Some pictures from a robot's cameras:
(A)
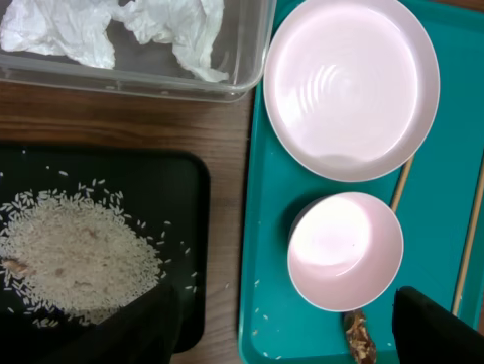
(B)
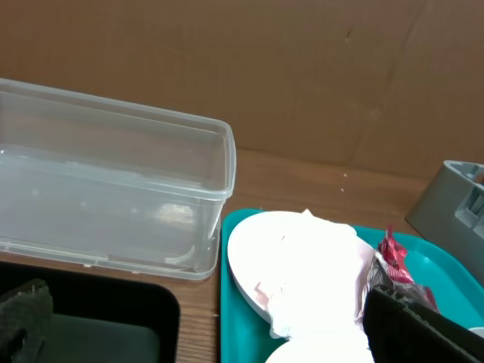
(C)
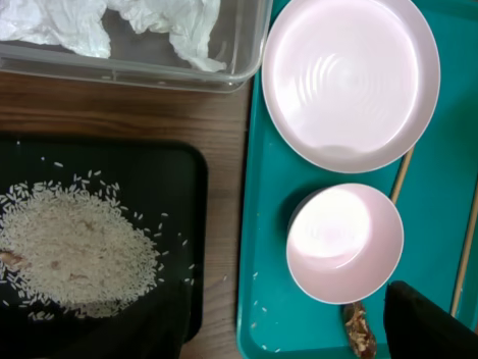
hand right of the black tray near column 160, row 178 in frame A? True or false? True.
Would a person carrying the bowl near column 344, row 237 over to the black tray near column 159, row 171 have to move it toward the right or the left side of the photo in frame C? Left.
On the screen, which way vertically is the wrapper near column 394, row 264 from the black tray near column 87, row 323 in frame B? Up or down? Up.
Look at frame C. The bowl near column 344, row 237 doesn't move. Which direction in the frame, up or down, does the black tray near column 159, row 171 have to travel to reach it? Down.
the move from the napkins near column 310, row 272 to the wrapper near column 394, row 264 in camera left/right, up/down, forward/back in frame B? Right 8.0 cm, up 1.4 cm, back 2.2 cm.
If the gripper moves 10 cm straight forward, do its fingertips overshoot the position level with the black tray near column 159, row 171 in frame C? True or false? False.
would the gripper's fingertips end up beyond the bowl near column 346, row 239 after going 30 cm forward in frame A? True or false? True.
